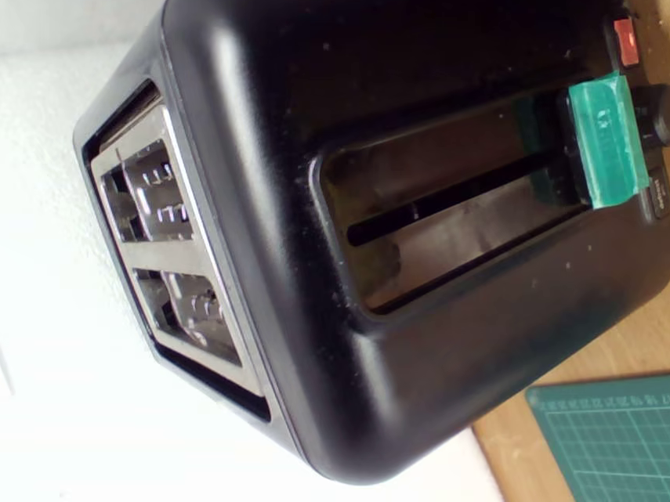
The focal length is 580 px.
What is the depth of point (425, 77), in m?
0.252
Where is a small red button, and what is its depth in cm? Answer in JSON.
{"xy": [627, 41], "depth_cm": 33.7}
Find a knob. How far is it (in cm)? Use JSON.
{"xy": [606, 140], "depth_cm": 29.4}
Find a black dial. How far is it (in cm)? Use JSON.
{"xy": [661, 114], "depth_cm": 32.2}
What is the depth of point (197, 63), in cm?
21.9
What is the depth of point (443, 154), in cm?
25.8
